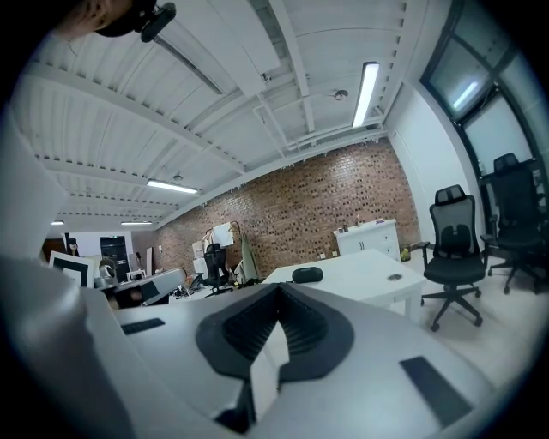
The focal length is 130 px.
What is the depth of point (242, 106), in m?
1.51
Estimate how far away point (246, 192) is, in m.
3.11
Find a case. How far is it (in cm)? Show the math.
Pixel: (306, 275)
Opposite edges: (291, 276), (322, 273)
Span in pixels = √((322 - 291)² + (276 - 273)²) = 31 px
Physical span ≈ 16.2 cm
Distance = focal length · physical span / span in pixels = 130 · 16.2 / 31 = 67.9 cm
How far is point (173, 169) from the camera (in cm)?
233.2
